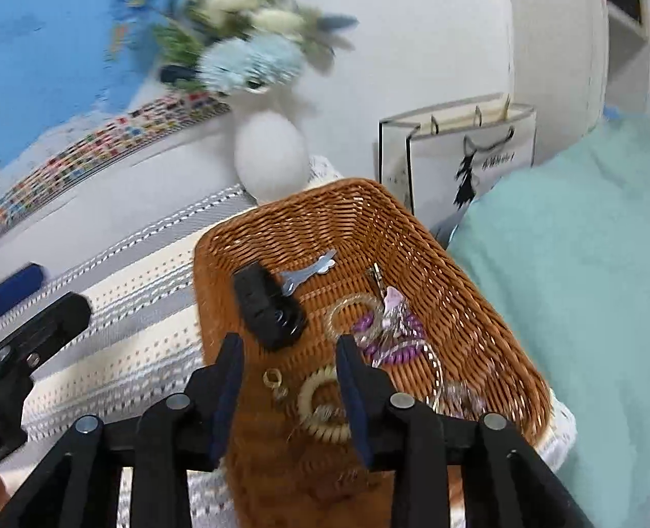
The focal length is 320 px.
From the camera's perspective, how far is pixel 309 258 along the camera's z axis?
1.047 ft

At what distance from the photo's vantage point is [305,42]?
0.275 metres

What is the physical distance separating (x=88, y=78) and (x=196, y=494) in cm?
48.2

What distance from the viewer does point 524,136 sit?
0.480 metres

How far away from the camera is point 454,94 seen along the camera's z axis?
501 mm

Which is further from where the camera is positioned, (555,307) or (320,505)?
(555,307)

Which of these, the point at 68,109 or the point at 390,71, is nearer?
the point at 68,109

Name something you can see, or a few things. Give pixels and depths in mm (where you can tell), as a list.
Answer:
- teal blanket (587, 279)
- world map (10, 49)
- brown wicker basket (470, 290): 204 mm
- cream spiral tie (321, 412)
- white gift bag (460, 152): 454 mm
- small gold ring (273, 379)

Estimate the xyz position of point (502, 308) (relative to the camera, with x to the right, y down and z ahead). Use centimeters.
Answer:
(16.4, 4.0, 25.4)

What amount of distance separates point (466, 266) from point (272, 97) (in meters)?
0.270

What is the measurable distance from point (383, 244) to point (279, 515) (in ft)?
0.774

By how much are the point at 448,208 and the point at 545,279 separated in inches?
12.12

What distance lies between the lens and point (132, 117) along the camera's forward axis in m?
0.333

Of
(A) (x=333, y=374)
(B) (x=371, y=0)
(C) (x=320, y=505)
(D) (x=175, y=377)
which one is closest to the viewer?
(C) (x=320, y=505)

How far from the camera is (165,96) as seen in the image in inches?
13.21

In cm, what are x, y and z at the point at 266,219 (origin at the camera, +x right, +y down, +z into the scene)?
(-5.6, -4.4, 30.0)

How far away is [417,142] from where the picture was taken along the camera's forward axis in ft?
1.349

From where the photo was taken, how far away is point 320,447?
186mm
